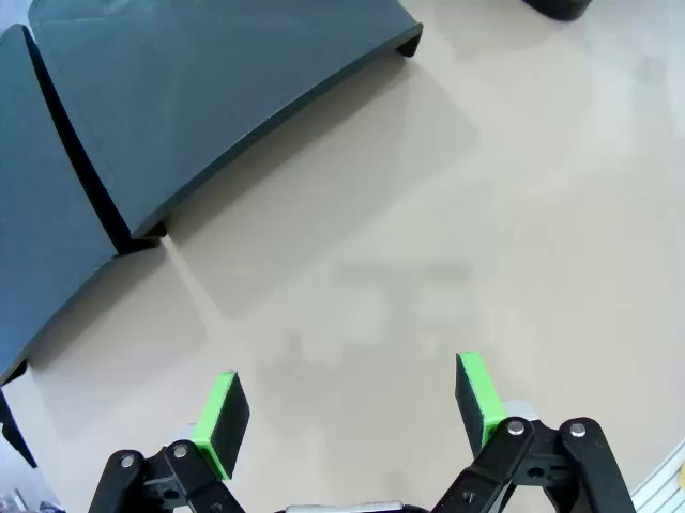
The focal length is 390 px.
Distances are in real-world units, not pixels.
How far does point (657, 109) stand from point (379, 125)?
234 mm

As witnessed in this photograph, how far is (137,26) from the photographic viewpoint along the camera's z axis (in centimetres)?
19.6

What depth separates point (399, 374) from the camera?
0.239m

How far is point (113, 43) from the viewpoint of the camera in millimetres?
197

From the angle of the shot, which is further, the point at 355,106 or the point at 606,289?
the point at 355,106

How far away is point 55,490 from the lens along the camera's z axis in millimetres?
275

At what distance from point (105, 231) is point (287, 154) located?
0.134 m

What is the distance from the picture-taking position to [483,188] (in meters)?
0.242

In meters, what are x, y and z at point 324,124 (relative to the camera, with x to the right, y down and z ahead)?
(-0.013, -0.098, 0.264)

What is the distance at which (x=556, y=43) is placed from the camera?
0.242 metres

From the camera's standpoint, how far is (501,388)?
227mm

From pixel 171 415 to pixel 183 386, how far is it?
2.8 centimetres

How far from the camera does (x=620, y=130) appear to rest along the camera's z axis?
22.8 centimetres

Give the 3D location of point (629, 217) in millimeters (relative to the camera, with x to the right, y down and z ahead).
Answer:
(202, -32, 222)

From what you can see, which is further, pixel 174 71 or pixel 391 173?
pixel 391 173

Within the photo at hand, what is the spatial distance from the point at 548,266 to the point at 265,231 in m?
0.191

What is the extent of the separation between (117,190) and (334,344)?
169 millimetres

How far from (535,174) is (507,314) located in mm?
96

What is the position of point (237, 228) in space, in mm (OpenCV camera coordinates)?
(-75, -24, 267)

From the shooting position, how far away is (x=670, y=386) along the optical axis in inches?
7.99

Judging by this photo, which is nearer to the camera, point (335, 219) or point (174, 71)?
point (174, 71)
